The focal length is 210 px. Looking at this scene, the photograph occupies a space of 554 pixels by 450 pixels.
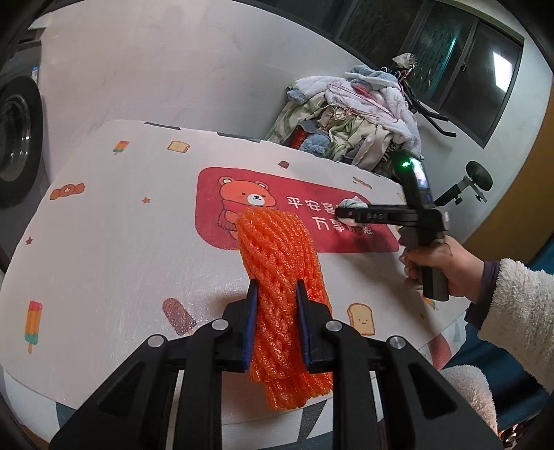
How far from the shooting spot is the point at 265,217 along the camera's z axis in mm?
144

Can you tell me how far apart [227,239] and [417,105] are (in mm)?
1250

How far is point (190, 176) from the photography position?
1.000ft

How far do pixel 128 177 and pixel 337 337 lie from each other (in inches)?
12.63

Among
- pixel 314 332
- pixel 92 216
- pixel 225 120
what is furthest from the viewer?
pixel 225 120

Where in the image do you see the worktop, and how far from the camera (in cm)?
(104, 242), 17.5 cm

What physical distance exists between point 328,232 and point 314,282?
8.12 inches

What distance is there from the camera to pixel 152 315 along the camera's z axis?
0.154 metres

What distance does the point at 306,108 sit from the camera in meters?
0.987

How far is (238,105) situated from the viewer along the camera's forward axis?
0.985 meters

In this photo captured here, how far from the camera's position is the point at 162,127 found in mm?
388

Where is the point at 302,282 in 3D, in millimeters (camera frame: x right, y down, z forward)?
(15, 29, 114)

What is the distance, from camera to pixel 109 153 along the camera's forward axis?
0.266 m

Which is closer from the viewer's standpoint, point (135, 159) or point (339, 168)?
point (135, 159)

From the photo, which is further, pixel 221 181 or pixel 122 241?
pixel 221 181

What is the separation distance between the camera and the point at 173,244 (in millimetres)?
213

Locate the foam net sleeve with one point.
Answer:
(277,277)

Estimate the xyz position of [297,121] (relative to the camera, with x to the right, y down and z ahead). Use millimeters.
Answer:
(118, -564, 1004)

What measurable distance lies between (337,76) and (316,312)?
56.94 inches

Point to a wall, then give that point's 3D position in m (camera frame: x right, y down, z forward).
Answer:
(173,69), at (-0.458, -0.723, 0.675)
